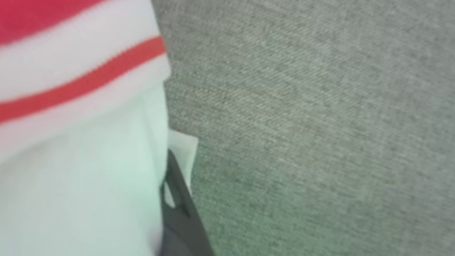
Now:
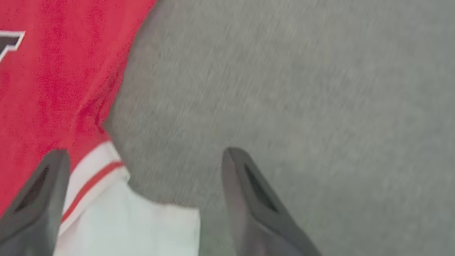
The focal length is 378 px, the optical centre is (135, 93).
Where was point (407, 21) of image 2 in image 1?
out of view
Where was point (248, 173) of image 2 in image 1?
on the gripper
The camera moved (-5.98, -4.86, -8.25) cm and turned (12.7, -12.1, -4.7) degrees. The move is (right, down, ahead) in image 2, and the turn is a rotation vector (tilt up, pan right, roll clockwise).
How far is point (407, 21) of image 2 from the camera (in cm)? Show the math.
Same point in image 1: out of view, so can't triangulate
Depth ≈ 21.4 cm
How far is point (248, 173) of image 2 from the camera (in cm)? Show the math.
Same point in image 1: it moves with the camera, so can't triangulate
Depth ≈ 9.4 cm
